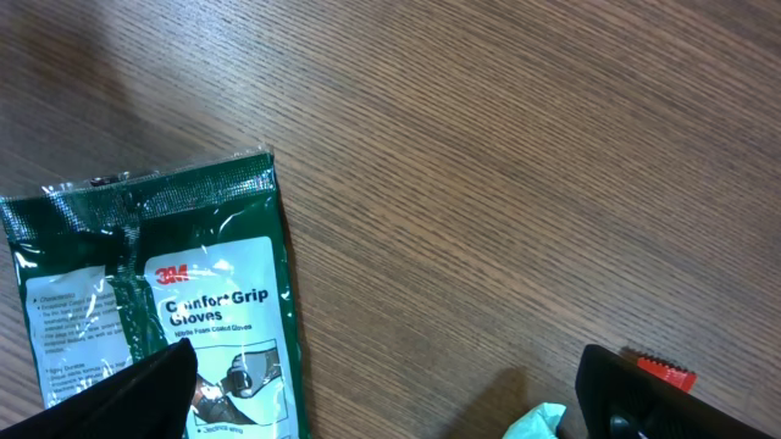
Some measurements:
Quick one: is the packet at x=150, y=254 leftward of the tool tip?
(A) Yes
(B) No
(A)

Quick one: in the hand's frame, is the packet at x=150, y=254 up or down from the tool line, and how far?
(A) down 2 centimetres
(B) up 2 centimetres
(A)

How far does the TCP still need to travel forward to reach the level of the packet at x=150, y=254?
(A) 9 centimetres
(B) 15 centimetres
(A)

